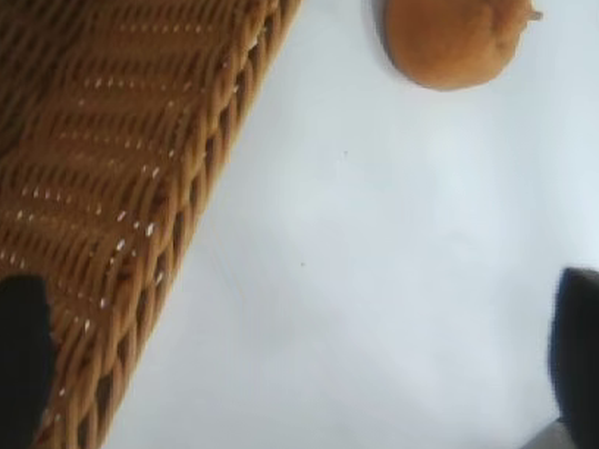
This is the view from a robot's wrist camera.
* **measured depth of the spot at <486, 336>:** 48 centimeters
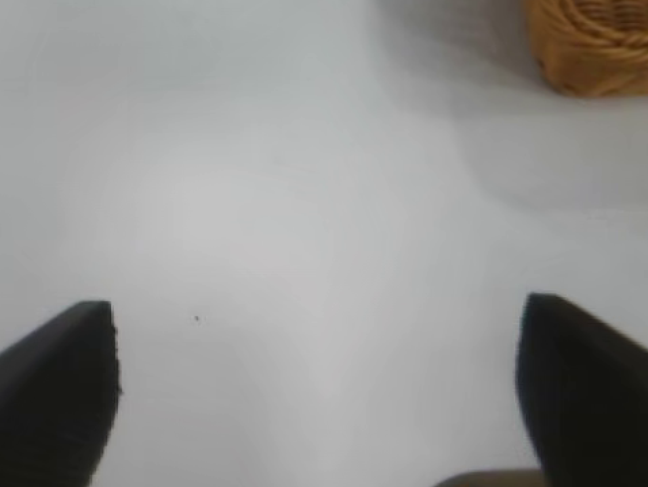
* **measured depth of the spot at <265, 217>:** 37 centimeters
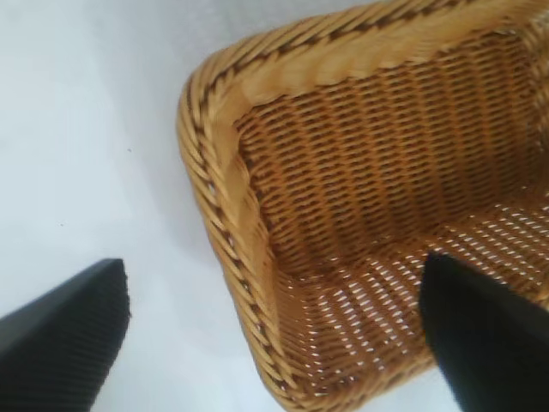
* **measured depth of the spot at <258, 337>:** 20 centimeters
